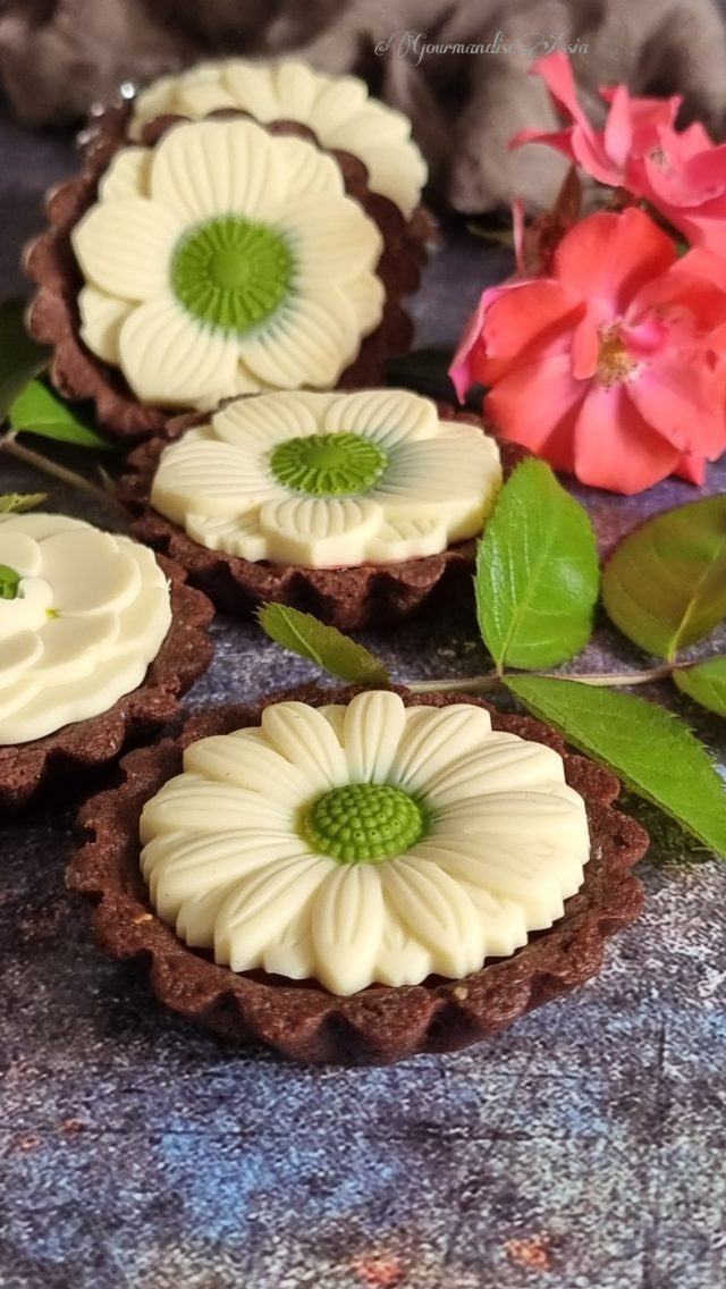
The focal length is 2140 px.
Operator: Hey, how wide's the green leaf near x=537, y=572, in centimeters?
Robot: Roughly 2.0 cm.
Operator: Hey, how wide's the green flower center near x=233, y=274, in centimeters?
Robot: Roughly 2.2 cm.
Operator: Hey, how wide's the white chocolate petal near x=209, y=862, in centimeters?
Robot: Roughly 0.7 cm.
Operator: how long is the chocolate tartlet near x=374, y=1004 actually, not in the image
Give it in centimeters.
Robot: Roughly 7.5 cm.
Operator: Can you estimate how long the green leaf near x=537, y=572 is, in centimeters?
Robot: Roughly 3.4 cm.
